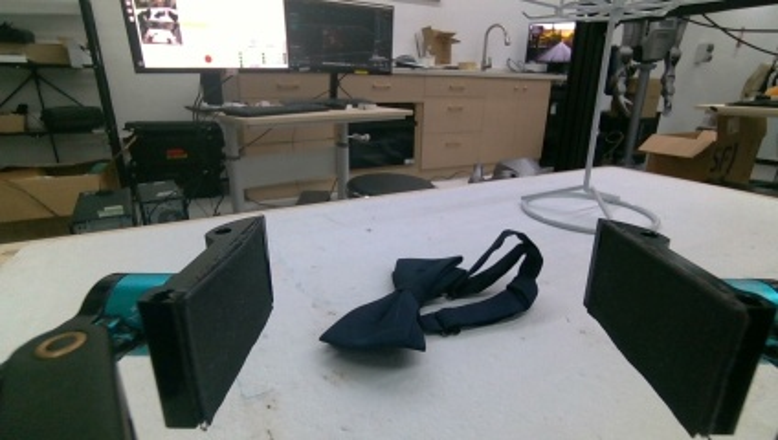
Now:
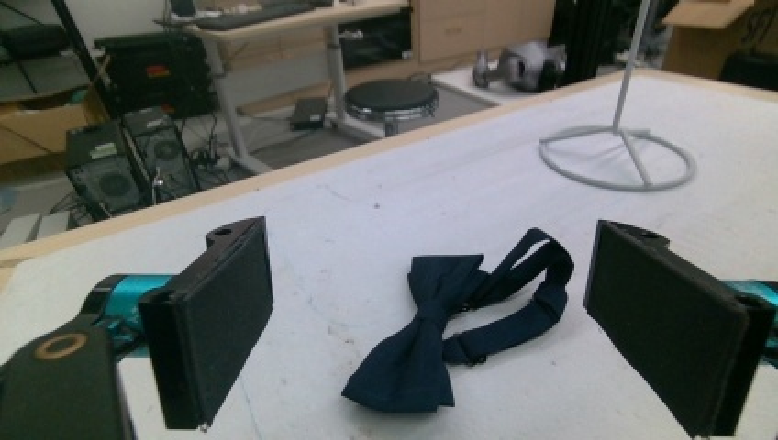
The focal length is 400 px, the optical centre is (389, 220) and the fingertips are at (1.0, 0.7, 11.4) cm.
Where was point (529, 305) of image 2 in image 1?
[502, 292]
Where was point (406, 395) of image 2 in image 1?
[380, 337]
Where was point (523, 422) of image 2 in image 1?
[491, 376]
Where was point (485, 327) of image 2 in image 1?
[460, 307]
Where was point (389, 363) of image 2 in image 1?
[367, 319]
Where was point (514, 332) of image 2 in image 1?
[487, 312]
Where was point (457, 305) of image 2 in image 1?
[435, 290]
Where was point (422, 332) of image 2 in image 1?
[400, 298]
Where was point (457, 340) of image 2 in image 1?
[433, 315]
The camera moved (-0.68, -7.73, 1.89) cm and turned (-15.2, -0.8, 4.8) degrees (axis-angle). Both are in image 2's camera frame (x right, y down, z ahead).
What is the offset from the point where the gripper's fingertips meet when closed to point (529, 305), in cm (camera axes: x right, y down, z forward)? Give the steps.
In image 1: (502, 292)
Lens distortion: small
Corrected for the turn = (502, 292) rotated by (15.2, 0.8, -4.8) degrees = (508, 175)
Parallax in y = 175 − 305 = -130 px
Pixels from centre = 175 − 220 = -45 px
Depth = (focal length × move down − pixels from centre × move ahead) ÷ parallax = (400 × (-7.73) − (-45) × 1.89) ÷ (-130) = (-3092 − (-85.05)) ÷ (-130) = -3006.95 ÷ (-130) = 23.1 cm
Right of the camera = (x − centre x) × depth ÷ focal length = (529 − 389) × 23.1 ÷ 400 = 8.1 cm
Down from the camera = (y − centre y) × depth ÷ focal length = (305 − 220) × 23.1 ÷ 400 = 4.9 cm
Offset = (right, down, depth) − fingertips = (8.1, 4.9, 23.1) − (1.0, 0.7, 11.4) = (7.1, 4.2, 11.7) cm
If I closed now, would that point be between the fingertips? no
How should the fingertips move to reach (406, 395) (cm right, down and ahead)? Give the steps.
In image 1: (380, 337)
Lens distortion: small
Corrected for the turn = (380, 337) rotated by (15.2, 0.8, -4.8) degrees = (391, 228)
Parallax in y = 228 − 395 = -167 px
Pixels from centre = 228 − 220 = 8 px
Depth = (focal length × move down − pixels from centre × move ahead) ÷ parallax = (400 × (-7.73) − 8 × 1.89) ÷ (-167) = (-3092 − 15.12) ÷ (-167) = -3107.12 ÷ (-167) = 18.6 cm
Right of the camera = (x − centre x) × depth ÷ focal length = (406 − 389) × 18.6 ÷ 400 = 0.8 cm
Down from the camera = (y − centre y) × depth ÷ focal length = (395 − 220) × 18.6 ÷ 400 = 8.1 cm
Offset = (right, down, depth) − fingertips = (0.8, 8.1, 18.6) − (1.0, 0.7, 11.4) = (-0.2, 7.4, 7.2) cm
If I closed now, would that point be between the fingertips? no
